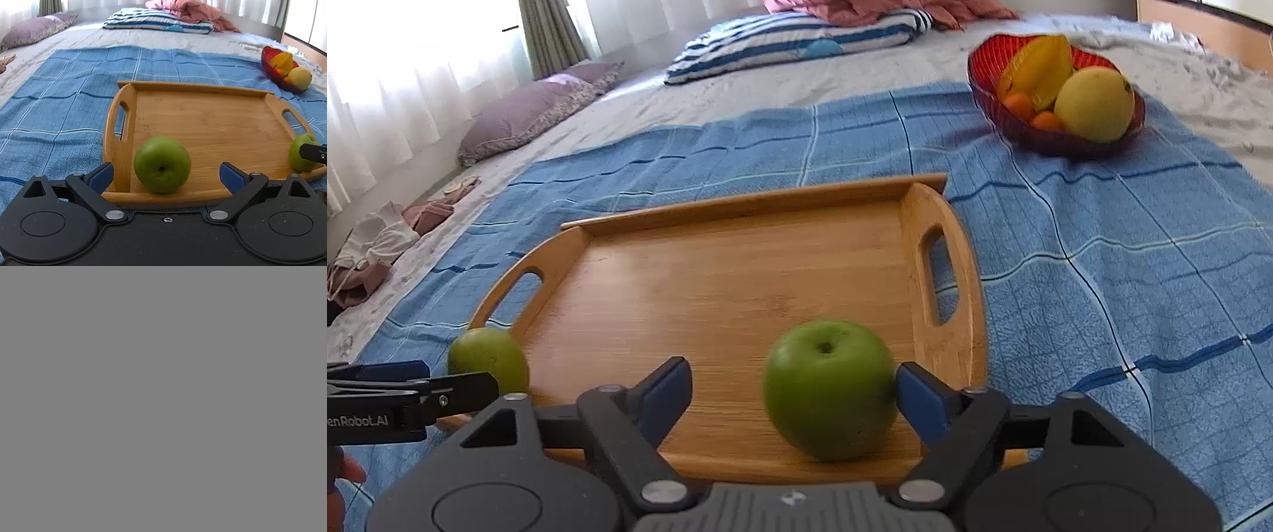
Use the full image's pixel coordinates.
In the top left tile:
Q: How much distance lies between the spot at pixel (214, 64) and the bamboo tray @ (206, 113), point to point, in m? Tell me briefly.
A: As the crow flies, the spot at pixel (214, 64) to the bamboo tray @ (206, 113) is 0.296 meters.
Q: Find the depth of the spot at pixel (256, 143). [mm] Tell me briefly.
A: The camera sees the spot at pixel (256, 143) at a depth of 266 millimeters.
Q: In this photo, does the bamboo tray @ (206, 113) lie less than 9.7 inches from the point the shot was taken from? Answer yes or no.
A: No.
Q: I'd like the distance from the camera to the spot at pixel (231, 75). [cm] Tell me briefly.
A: Measured from the camera, the spot at pixel (231, 75) is 46.8 centimeters away.
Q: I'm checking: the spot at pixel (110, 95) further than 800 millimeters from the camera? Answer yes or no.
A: No.
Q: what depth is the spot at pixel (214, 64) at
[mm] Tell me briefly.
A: Seen from the camera, the spot at pixel (214, 64) lies at a depth of 529 millimeters.
